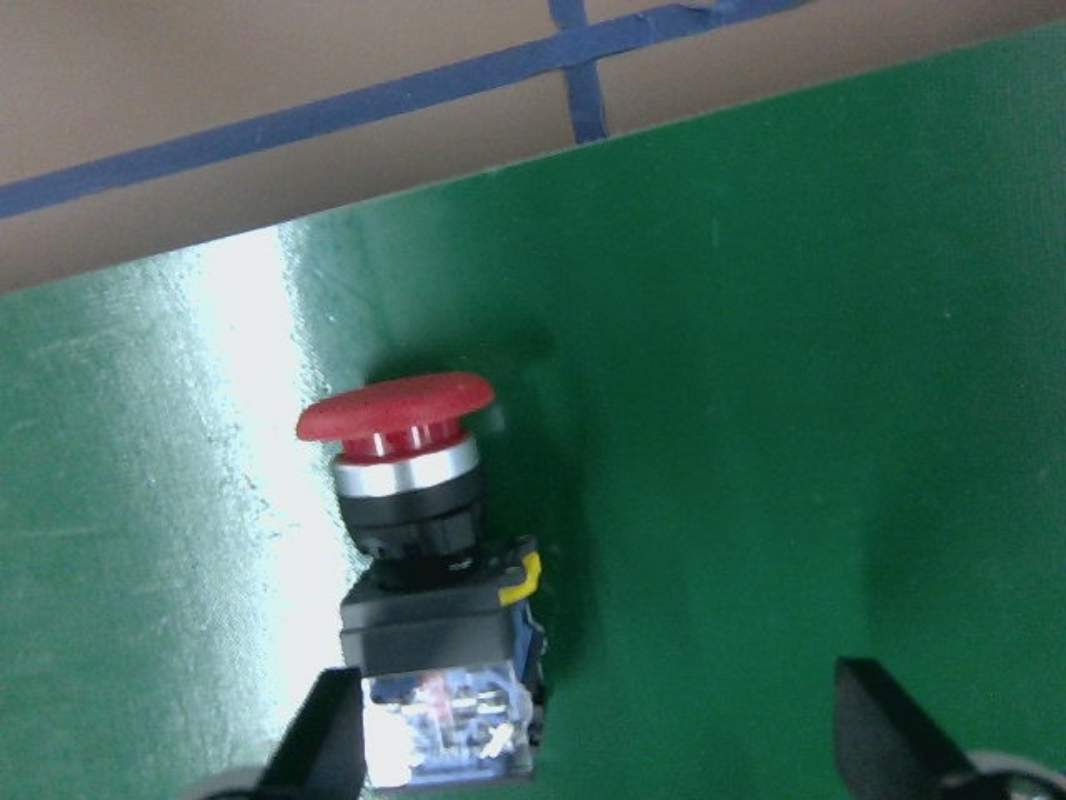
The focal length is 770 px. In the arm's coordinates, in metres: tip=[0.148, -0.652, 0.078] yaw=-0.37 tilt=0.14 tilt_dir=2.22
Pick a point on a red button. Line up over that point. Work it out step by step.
Red button: pixel (390, 420)
Going straight down, the gripper lands at: (595, 657)
Error right in the picture: about -0.035 m
Error up in the picture: about 0.055 m
Picture right, in the arm's axes = (cos(yaw), sin(yaw)) = (cos(-0.37), sin(-0.37)) = (0.932, -0.362)
Picture up, in the arm's axes = (-sin(yaw), cos(yaw)) = (0.362, 0.932)
Move = error right * picture right + error up * picture up = -0.035 * (0.932, -0.362) + 0.055 * (0.362, 0.932) = (-0.013, 0.064) m
Goal = tip + move = (0.148, -0.652) + (-0.013, 0.064) = (0.135, -0.588) m
Length of the move = sqrt((-0.013)^2 + 0.064^2) = 0.065 m
Already lined up (within 0.02 m)? 0.065 >= 0.02, so no
